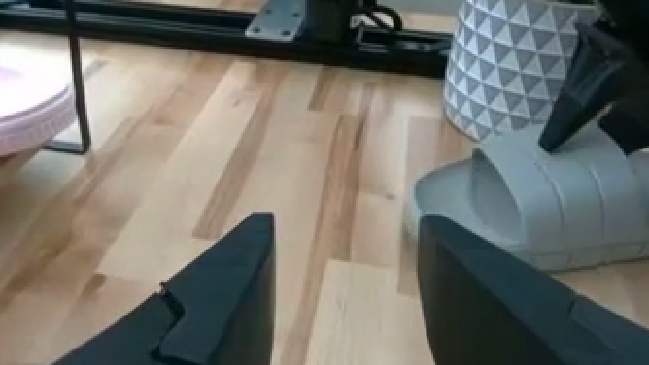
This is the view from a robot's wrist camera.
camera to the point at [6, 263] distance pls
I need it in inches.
14.5 in
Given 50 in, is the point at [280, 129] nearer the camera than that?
yes
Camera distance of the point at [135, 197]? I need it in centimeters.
43.1 cm
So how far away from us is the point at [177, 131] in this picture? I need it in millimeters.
504 mm
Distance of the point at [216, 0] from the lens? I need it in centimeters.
73.4 cm
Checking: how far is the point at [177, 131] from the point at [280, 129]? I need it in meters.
0.084 m
